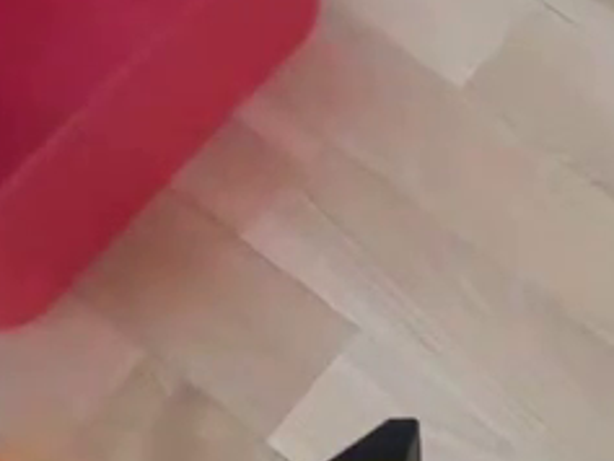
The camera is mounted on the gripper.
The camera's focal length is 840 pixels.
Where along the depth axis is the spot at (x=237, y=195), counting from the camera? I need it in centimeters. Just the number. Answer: 30.6
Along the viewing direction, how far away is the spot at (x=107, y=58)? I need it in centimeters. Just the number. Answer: 33.1
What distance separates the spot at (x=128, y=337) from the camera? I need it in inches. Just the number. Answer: 11.3
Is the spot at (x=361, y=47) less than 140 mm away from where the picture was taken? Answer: No
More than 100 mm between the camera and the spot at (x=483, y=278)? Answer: Yes
